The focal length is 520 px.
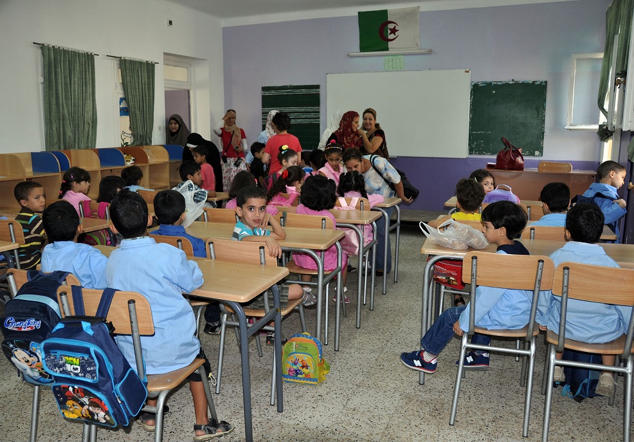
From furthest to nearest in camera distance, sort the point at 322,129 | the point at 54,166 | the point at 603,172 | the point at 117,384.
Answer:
the point at 322,129 > the point at 54,166 > the point at 603,172 > the point at 117,384

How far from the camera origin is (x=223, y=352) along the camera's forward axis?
287 cm

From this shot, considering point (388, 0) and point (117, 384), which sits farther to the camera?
point (388, 0)

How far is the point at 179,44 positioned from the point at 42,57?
2.42 m

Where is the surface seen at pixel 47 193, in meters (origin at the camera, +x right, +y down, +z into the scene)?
(-2.89, -0.29, 5.54)

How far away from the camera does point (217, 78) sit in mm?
8680

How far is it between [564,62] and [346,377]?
5.88 metres

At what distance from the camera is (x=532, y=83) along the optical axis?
702 centimetres

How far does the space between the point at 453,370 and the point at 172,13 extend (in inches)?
263

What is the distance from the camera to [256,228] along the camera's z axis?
9.93ft

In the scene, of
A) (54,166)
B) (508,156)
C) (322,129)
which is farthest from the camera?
(322,129)

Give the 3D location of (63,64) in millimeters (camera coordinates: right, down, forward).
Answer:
(-2876, -1779, 5859)

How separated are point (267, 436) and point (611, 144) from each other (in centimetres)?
605

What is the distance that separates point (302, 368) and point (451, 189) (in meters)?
5.46

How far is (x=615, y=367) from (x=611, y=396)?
0.56 m

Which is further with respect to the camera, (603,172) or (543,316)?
(603,172)

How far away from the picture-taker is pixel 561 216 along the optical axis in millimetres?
3193

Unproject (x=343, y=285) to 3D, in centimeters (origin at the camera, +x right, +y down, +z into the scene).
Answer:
(20, 48, 384)

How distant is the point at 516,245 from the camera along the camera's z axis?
2.38 m

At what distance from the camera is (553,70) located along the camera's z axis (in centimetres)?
691

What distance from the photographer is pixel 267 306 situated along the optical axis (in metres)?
2.38

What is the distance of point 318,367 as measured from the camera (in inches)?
108
